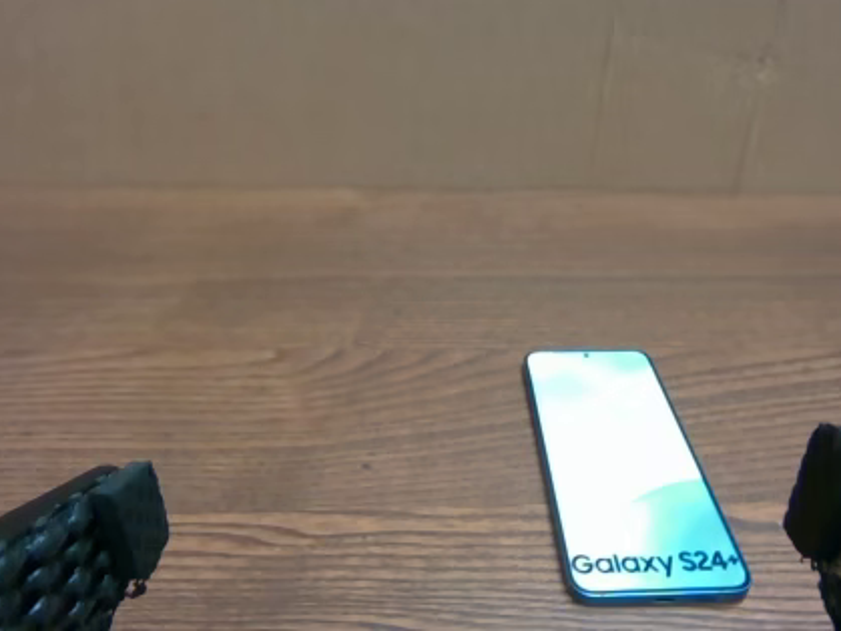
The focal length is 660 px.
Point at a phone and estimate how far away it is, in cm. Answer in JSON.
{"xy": [647, 543], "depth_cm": 27.9}
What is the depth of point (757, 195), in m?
0.620
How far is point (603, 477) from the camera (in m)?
0.312
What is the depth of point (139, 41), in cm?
53.0
